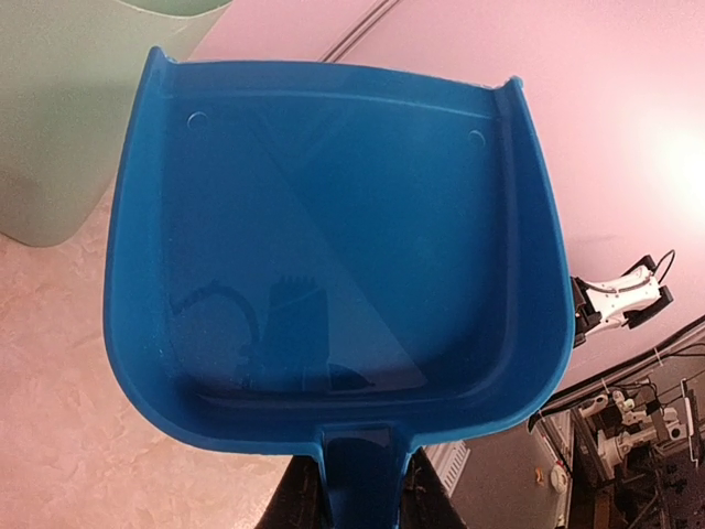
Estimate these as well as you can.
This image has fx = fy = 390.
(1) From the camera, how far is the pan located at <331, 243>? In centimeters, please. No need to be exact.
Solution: From the viewpoint of this photo, the pan located at <331, 243> is 11 centimeters away.
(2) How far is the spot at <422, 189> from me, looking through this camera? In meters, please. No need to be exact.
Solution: The z-distance from the camera to the spot at <422, 189> is 0.11 meters.
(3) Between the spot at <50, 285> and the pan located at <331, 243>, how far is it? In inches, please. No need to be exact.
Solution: The spot at <50, 285> lies at a distance from the pan located at <331, 243> of about 13 inches.
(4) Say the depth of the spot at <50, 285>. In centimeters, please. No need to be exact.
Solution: The distance between the lens and the spot at <50, 285> is 28 centimeters.
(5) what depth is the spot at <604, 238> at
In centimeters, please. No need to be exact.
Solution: The spot at <604, 238> sits 70 centimeters from the camera.
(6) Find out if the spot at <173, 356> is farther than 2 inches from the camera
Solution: yes
